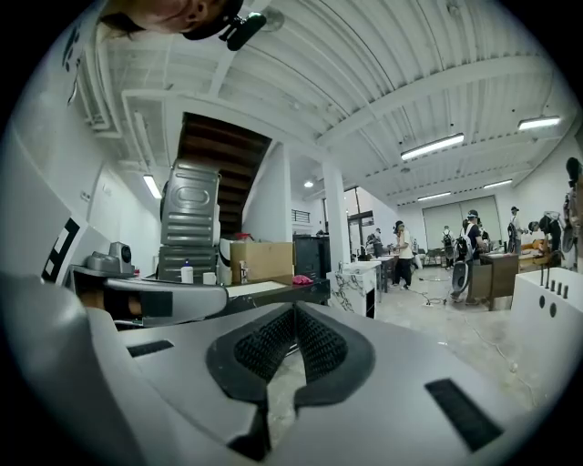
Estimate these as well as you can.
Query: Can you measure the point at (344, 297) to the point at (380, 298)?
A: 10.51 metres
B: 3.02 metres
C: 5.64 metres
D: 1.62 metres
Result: D
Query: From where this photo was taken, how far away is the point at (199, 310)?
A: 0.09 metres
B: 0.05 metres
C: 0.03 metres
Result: A
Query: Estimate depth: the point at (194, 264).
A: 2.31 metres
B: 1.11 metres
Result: B
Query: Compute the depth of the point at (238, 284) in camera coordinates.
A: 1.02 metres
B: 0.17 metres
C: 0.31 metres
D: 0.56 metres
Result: A
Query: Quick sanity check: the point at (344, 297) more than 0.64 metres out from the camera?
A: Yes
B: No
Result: A
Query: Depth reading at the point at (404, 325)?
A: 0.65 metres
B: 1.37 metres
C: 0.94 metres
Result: B
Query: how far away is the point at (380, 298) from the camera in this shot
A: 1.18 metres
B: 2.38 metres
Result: B
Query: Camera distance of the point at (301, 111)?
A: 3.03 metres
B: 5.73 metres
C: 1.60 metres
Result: C
